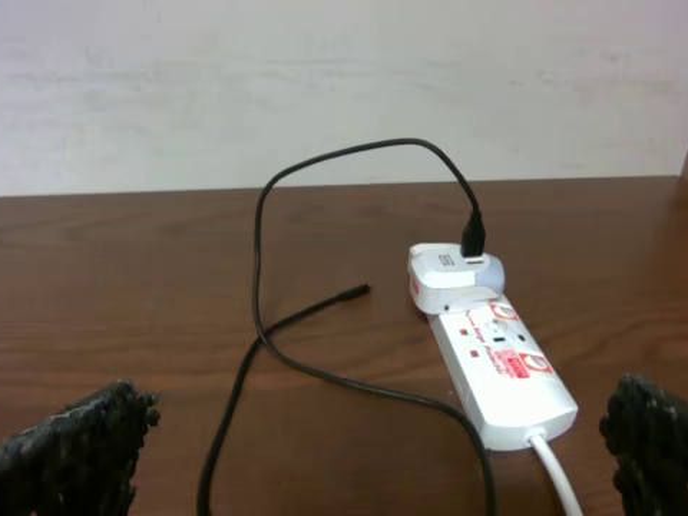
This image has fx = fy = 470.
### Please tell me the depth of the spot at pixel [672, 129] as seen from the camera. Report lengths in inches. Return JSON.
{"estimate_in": 23.4}

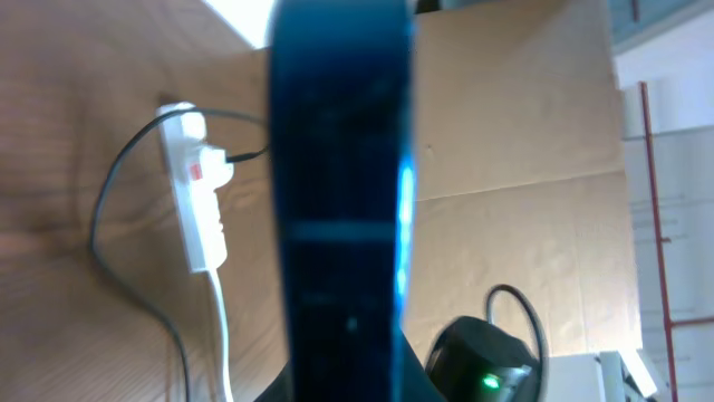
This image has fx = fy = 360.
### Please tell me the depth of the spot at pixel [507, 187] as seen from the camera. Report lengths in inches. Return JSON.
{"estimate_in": 32.3}

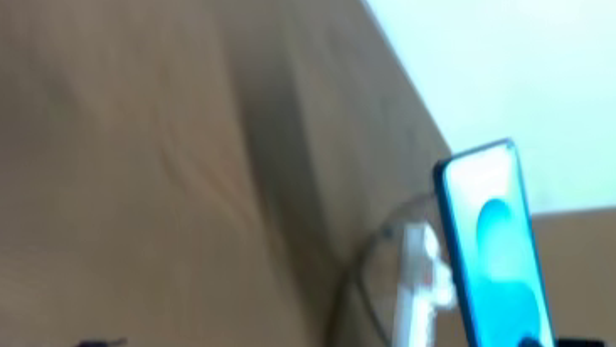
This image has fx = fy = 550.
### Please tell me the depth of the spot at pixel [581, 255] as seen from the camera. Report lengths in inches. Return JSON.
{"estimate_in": 38.4}

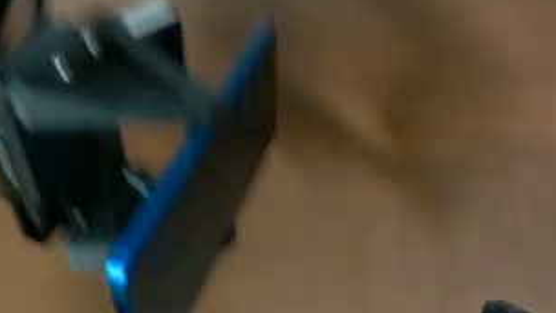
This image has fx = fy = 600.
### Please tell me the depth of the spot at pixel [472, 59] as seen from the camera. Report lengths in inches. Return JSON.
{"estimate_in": 15.4}

